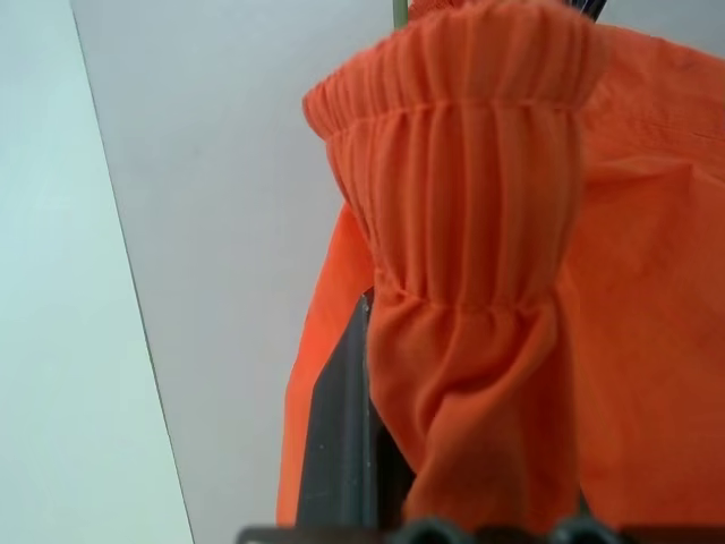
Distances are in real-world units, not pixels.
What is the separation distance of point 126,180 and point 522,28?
12.58 inches

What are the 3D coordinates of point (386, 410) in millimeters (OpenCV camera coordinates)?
(4, 20, 63)

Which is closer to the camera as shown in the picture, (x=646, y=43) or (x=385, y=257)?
(x=385, y=257)

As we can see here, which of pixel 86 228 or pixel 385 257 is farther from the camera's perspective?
pixel 86 228

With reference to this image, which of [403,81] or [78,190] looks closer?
[403,81]

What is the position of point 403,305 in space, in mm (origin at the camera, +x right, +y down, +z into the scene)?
(7, 5, 67)

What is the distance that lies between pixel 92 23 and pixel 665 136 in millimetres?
446

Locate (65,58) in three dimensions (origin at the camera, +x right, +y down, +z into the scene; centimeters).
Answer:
(-25.6, -18.6, 38.1)

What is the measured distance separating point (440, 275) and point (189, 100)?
0.314 m

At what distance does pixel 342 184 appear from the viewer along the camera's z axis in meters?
0.078

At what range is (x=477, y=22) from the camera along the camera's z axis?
0.214 feet

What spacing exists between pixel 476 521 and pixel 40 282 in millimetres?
356

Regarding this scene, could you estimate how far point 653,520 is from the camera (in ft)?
0.417

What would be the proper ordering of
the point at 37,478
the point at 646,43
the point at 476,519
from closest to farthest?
the point at 476,519 < the point at 646,43 < the point at 37,478

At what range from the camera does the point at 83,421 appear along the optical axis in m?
0.272

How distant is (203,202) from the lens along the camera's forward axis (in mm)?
288

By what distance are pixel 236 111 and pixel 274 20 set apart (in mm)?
75

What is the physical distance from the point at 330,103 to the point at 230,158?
0.768 ft

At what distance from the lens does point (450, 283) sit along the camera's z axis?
0.214 ft

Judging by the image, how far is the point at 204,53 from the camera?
0.328 meters

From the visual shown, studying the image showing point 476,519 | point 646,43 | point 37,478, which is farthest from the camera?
point 37,478

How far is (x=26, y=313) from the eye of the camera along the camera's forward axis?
0.313 meters

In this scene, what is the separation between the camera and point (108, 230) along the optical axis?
1.018 feet
